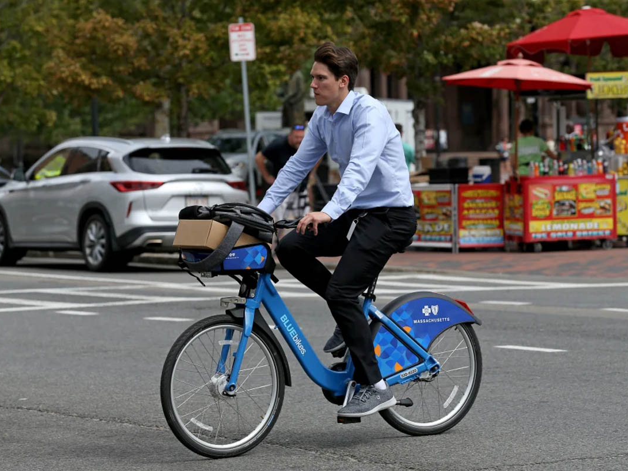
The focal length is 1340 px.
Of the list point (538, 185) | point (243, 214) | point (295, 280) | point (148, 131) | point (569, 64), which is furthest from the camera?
point (148, 131)

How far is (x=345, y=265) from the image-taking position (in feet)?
19.9

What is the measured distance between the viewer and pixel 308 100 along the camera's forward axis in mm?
39532

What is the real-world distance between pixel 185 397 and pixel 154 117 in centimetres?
3726

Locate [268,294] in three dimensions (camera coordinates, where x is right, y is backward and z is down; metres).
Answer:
(-0.21, -6.00, 0.26)

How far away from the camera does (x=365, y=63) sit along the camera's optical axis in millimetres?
28168

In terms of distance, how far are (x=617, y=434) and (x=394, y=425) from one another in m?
1.07

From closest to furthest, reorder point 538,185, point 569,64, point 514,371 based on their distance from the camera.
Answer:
point 514,371
point 538,185
point 569,64

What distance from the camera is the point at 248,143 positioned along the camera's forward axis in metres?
18.2

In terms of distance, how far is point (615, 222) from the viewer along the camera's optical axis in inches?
736

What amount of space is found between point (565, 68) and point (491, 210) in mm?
28724

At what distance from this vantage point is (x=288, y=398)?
766 cm

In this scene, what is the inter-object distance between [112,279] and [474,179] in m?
7.49

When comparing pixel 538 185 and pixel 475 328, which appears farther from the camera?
pixel 538 185

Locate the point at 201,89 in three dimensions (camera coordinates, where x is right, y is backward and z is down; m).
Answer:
(-2.25, -26.81, -2.93)

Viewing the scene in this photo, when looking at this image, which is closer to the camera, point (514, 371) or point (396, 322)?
point (396, 322)

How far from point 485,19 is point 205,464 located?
85.4 ft

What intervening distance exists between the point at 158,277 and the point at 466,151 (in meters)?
57.6

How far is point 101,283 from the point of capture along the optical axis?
1537 centimetres

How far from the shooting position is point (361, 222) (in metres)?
6.18

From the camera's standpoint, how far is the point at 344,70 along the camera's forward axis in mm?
6015

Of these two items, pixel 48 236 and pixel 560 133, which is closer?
pixel 48 236

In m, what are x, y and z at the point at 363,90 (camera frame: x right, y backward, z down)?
(0.98, -26.67, -2.88)
